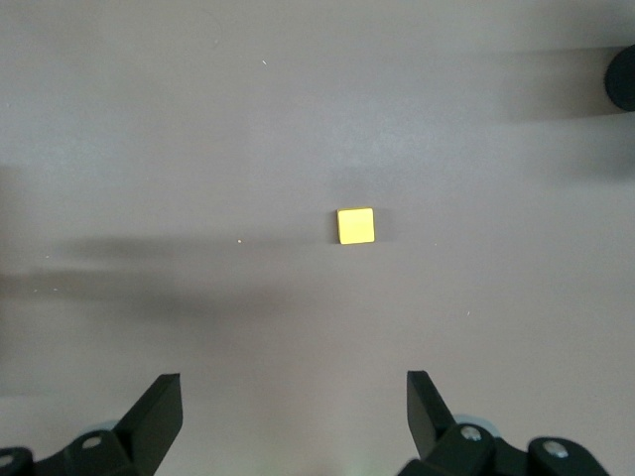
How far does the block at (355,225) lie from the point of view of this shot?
0.564 metres
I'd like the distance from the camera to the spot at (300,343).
0.638 metres
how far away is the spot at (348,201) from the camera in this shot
0.603 metres
